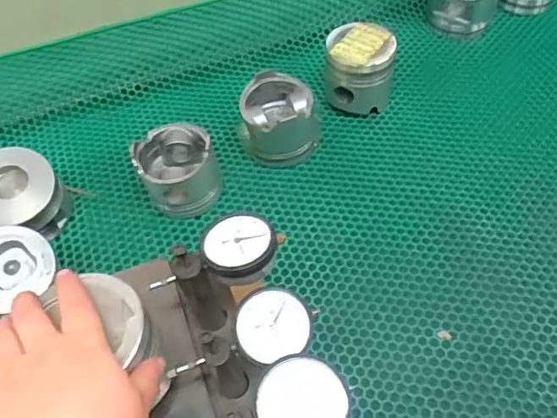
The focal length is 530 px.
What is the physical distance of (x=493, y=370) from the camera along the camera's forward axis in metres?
0.56

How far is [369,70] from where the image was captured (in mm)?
727

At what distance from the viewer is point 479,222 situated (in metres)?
0.68

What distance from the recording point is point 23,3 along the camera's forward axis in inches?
39.93

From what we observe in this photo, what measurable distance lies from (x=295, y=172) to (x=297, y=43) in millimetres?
278

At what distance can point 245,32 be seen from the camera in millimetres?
859

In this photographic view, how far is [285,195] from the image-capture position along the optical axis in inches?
27.86

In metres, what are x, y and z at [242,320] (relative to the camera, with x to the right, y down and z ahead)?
(-0.025, 0.077, 0.367)

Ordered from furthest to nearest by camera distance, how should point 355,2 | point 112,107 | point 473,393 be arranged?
point 355,2
point 112,107
point 473,393

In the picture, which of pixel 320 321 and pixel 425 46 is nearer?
pixel 320 321

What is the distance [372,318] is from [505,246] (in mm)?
206

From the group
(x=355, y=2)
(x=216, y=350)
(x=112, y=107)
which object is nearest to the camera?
(x=216, y=350)

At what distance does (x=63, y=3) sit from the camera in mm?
1051

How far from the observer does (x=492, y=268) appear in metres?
0.64

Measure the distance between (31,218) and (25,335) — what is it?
30.4cm

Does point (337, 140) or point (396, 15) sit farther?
point (396, 15)

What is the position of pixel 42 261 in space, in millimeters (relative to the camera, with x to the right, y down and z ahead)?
(-248, 56, 556)

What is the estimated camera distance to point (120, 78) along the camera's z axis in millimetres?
815

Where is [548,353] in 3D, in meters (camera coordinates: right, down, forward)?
(0.292, 0.156, 0.572)

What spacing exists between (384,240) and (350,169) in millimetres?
122

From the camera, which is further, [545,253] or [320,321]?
[545,253]

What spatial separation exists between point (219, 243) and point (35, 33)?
87.2cm

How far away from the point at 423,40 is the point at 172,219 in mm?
543
